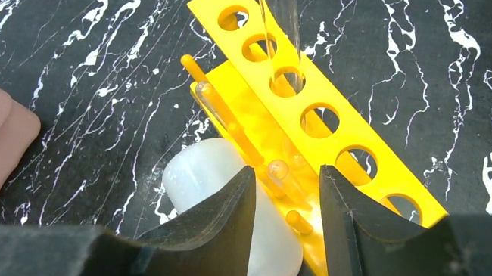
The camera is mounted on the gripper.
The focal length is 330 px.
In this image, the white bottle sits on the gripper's left.
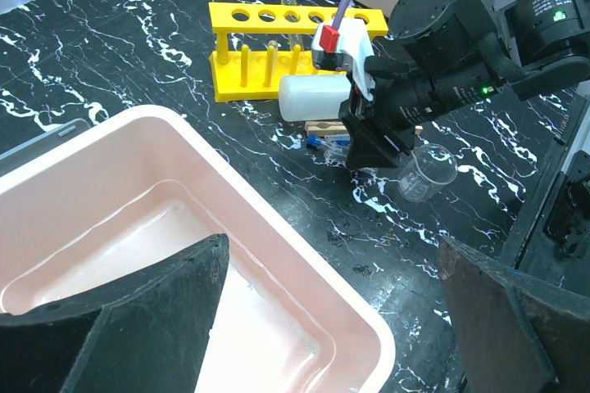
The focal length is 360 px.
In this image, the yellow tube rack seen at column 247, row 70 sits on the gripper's left.
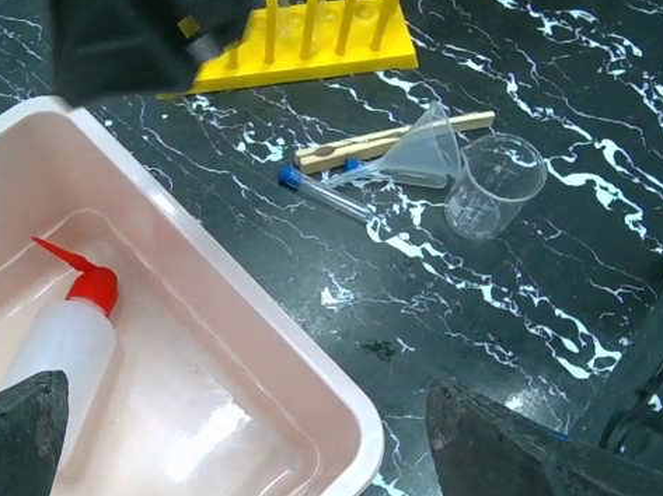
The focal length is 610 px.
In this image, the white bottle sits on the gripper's left.
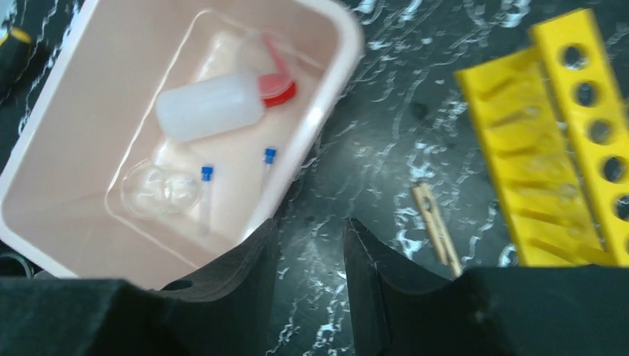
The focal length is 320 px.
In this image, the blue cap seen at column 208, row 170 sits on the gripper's left.
